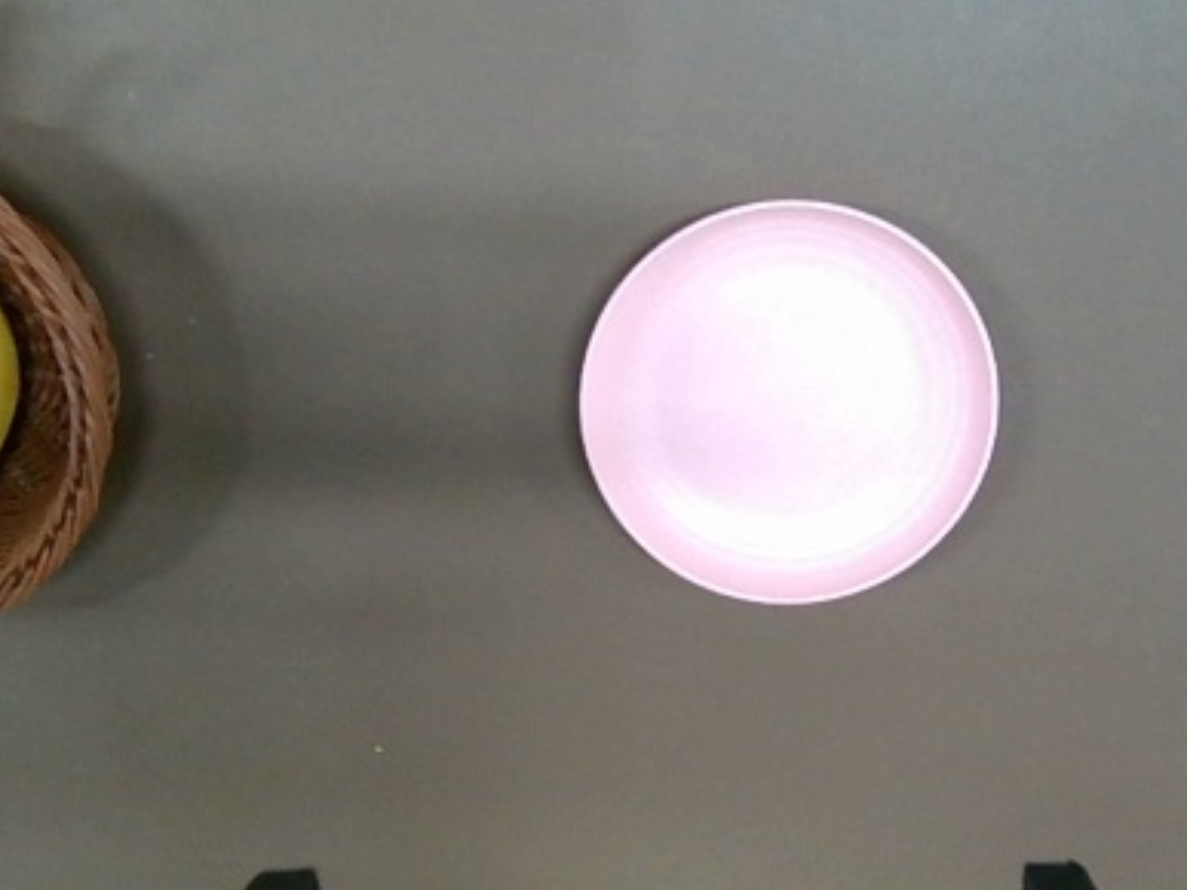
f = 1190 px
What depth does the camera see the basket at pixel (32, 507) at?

The camera is 554 millimetres from the basket at pixel (32, 507).

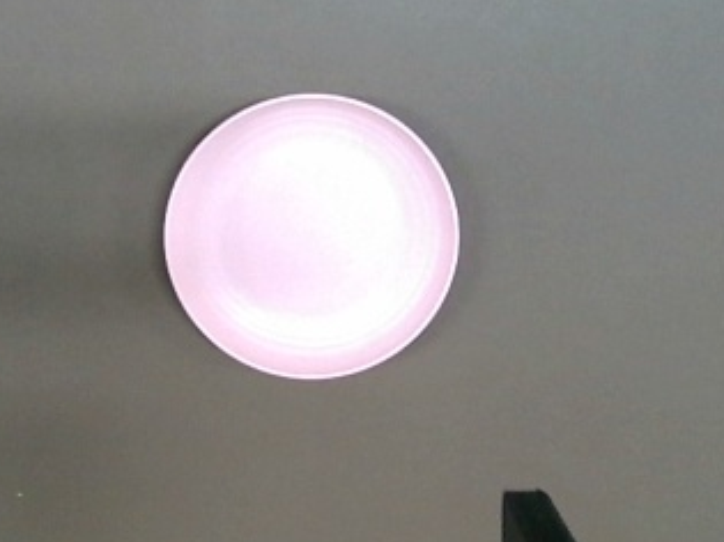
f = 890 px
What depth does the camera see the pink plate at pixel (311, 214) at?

The camera is 599 millimetres from the pink plate at pixel (311, 214).

